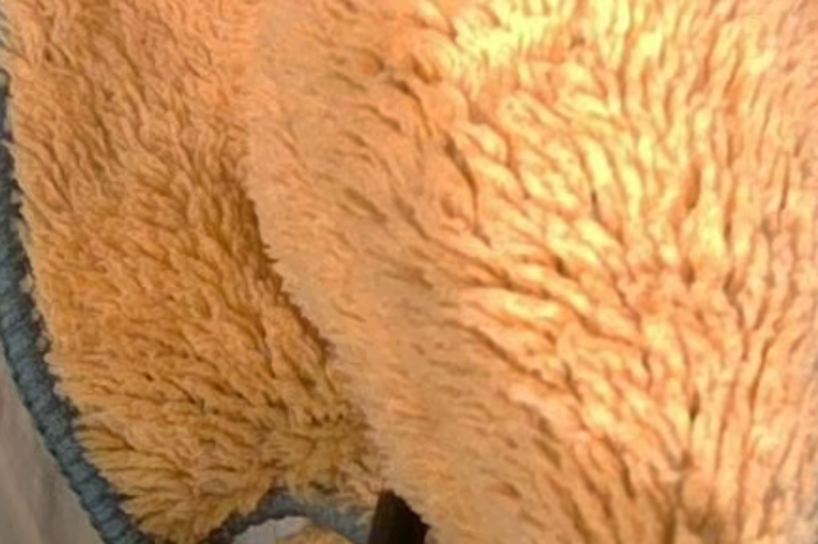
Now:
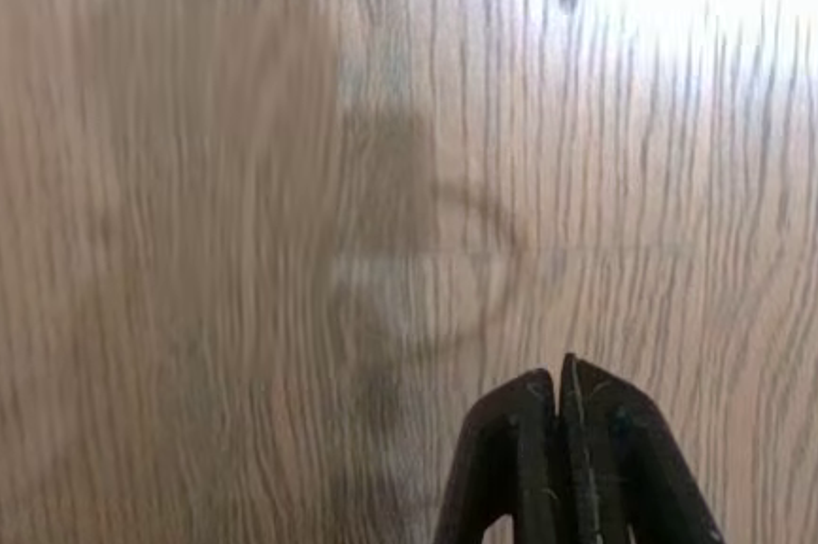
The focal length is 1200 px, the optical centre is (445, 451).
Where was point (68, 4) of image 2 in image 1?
out of view
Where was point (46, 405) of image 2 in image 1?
out of view
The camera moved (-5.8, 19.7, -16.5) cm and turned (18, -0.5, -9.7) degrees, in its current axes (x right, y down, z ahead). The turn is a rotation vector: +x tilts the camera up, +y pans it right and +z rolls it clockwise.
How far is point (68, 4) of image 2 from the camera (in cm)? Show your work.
Match in image 1: out of view, so can't triangulate
Depth by eye ≈ 49.3 cm
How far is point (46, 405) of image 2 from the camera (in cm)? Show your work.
Match in image 1: out of view, so can't triangulate
Depth by eye ≈ 55.8 cm
